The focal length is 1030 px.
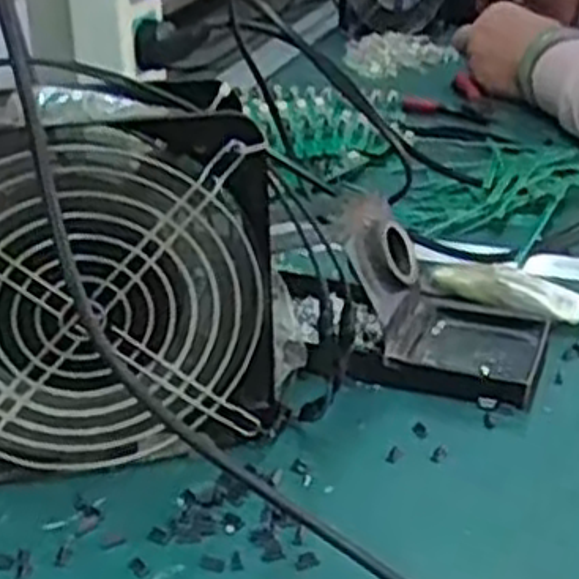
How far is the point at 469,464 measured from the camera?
17.34 inches

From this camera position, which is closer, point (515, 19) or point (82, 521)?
point (82, 521)

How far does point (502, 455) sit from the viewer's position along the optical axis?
448 millimetres

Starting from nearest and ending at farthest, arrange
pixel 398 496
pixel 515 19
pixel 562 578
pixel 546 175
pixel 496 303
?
pixel 562 578 → pixel 398 496 → pixel 496 303 → pixel 546 175 → pixel 515 19

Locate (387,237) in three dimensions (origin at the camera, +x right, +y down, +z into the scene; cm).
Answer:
(4.8, -2.5, 50.1)

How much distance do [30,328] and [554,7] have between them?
86.8cm

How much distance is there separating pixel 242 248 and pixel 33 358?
0.092 metres

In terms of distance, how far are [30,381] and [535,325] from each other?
0.838ft

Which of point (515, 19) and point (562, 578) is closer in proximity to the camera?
point (562, 578)

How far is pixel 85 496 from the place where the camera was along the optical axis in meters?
0.426

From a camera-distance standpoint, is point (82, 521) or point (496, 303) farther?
point (496, 303)

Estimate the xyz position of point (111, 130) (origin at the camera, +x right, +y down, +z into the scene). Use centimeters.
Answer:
(-6.4, -5.8, 38.3)

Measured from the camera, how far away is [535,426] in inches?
18.30

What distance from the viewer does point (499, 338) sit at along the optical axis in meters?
0.523

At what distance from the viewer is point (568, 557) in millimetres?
391

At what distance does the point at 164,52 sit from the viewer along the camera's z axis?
0.628 meters

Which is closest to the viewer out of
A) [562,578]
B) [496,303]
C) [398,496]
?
[562,578]

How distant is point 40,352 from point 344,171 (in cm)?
36.8

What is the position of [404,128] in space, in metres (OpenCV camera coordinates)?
(0.093, -0.130, 0.828)

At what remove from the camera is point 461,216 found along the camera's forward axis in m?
0.673

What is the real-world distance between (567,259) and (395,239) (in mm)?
168

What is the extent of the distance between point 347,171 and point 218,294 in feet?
1.107

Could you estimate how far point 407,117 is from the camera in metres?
0.844
